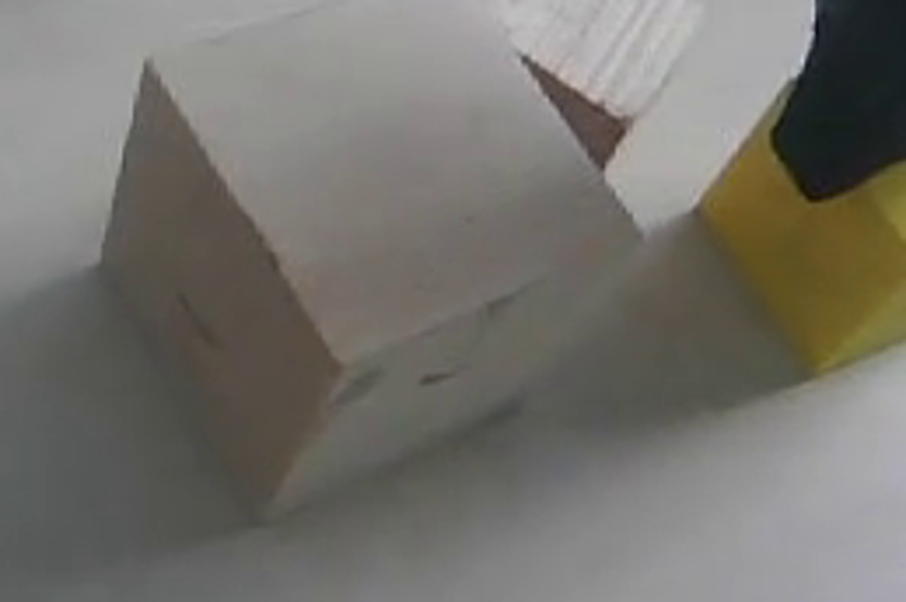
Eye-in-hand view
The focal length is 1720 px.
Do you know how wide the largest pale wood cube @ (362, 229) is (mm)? 103
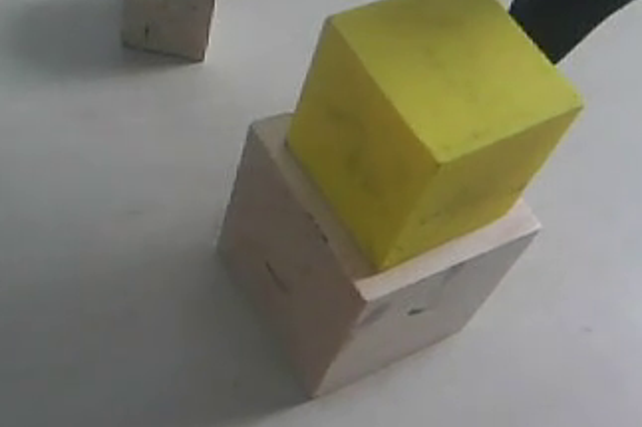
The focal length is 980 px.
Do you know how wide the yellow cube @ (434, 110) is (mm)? 81
